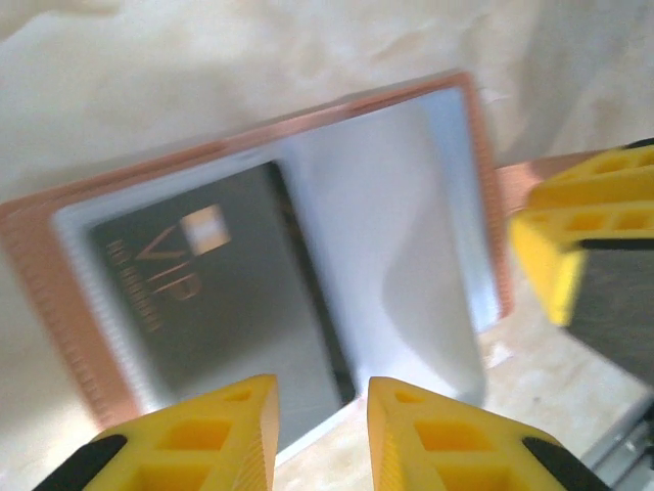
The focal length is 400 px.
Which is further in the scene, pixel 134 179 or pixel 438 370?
pixel 438 370

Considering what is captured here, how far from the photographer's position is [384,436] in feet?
0.244

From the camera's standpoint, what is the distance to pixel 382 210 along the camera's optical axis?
0.473 ft

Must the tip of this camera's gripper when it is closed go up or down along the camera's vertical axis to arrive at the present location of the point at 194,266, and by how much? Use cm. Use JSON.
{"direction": "up", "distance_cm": 2.9}

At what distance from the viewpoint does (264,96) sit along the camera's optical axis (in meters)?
0.121

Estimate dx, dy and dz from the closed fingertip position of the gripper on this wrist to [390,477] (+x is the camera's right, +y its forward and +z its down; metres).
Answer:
(0.011, -0.025, 0.005)

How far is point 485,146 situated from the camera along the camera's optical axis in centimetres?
16.5

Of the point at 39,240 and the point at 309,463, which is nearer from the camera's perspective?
the point at 39,240

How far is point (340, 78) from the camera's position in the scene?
13.2 centimetres

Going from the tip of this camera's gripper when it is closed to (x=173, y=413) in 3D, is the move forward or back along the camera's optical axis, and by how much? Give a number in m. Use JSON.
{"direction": "back", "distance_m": 0.022}

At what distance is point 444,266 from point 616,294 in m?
0.062

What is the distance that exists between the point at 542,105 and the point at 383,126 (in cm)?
9.1

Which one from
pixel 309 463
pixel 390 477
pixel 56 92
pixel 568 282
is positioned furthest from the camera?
pixel 309 463

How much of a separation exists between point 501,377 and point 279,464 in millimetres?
113

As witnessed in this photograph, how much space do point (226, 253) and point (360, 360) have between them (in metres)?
0.065

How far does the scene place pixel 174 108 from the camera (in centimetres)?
11.0

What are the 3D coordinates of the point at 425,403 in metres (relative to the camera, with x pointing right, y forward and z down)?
(0.020, 0.076, 0.029)

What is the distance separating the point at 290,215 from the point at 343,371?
0.061m

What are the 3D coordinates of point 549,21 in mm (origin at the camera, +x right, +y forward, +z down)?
(100, 174, -99)

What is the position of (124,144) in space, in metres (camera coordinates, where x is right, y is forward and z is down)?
(-0.052, 0.105, -0.027)

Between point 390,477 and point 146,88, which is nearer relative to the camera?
point 390,477

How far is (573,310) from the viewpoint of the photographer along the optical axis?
12.4 cm

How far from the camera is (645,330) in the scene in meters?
0.111

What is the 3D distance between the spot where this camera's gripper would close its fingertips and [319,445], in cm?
6.5

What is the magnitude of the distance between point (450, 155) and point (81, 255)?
0.425ft

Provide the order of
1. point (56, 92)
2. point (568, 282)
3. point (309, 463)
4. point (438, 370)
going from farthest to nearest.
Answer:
point (438, 370) → point (309, 463) → point (568, 282) → point (56, 92)

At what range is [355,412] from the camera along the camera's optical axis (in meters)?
0.152
